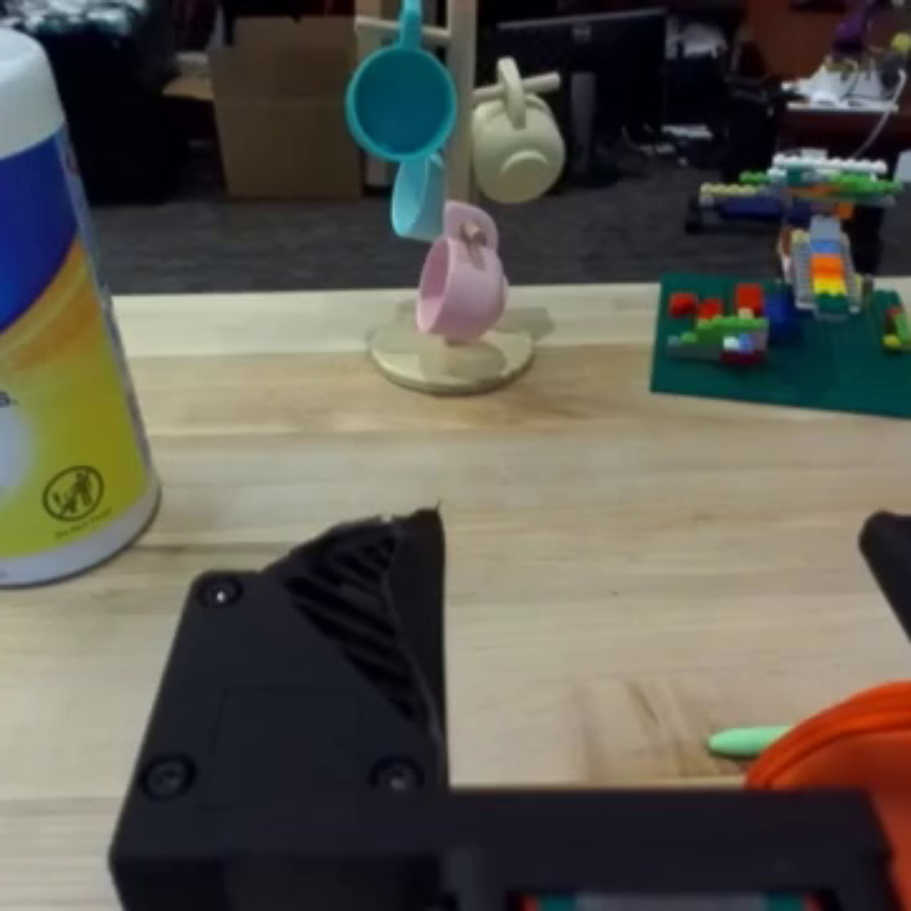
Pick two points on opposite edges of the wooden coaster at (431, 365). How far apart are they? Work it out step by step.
Real span ≈ 10.1 cm
Edge pixels: (367, 346), (524, 370)
Span in the image = √((524 − 367)² + (370 − 346)²) = 159 px
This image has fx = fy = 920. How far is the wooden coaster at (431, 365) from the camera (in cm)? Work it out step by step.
Depth = focal length × real span ÷ span in the image = 920 × 10.1 ÷ 159 = 58.4 cm
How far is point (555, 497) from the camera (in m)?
0.47
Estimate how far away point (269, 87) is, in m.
2.94
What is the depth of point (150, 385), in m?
0.56
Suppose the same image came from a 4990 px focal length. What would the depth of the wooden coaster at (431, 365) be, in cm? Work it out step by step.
Depth = focal length × real span ÷ span in the image = 4990 × 10.1 ÷ 159 = 317.0 cm
